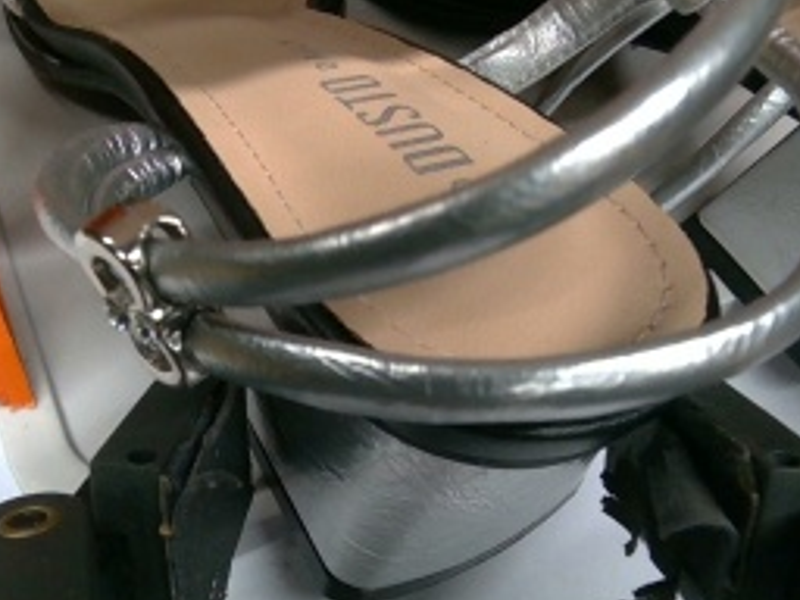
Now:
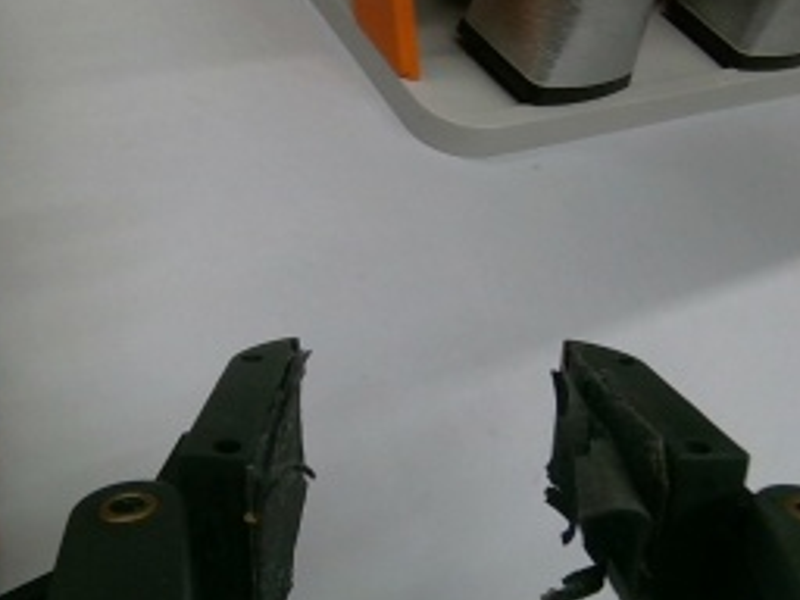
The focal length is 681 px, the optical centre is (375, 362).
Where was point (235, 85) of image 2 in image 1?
out of view
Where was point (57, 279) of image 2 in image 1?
out of view
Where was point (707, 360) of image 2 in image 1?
out of view
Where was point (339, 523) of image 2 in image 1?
out of view
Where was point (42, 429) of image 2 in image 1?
out of view
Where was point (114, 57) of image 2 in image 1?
out of view
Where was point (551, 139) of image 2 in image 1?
hidden
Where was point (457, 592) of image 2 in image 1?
out of view
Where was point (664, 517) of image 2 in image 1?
on the gripper
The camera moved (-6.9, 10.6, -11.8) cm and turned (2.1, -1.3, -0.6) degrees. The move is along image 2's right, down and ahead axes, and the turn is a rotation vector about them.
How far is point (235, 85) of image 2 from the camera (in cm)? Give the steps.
In image 1: out of view, so can't triangulate
Depth ≈ 23.3 cm
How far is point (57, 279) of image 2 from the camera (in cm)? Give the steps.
In image 1: out of view, so can't triangulate
Depth ≈ 17.6 cm
